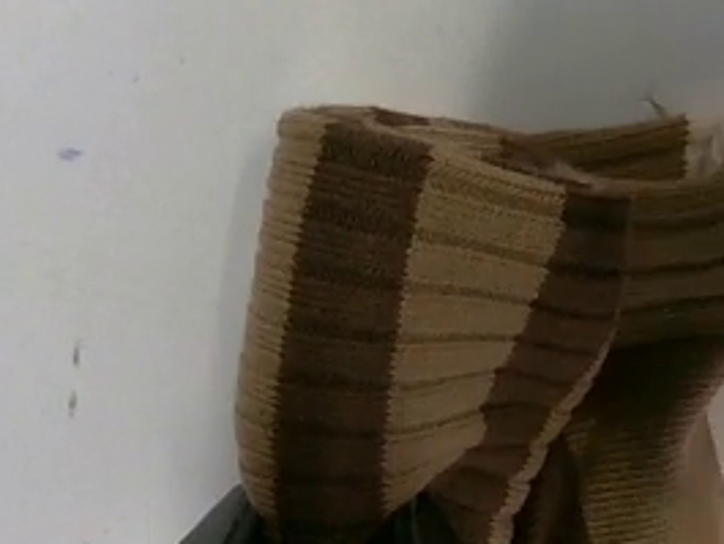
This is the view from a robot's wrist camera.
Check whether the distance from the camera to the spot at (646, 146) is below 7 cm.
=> no
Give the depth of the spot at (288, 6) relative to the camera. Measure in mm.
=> It's about 144 mm away.
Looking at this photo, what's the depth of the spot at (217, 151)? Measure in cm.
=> About 14.9 cm.
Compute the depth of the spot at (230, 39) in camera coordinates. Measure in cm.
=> The spot at (230, 39) sits about 14.5 cm away.
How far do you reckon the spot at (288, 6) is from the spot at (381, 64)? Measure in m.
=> Around 0.014 m, point to point.
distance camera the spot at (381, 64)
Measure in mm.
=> Maybe 146 mm.
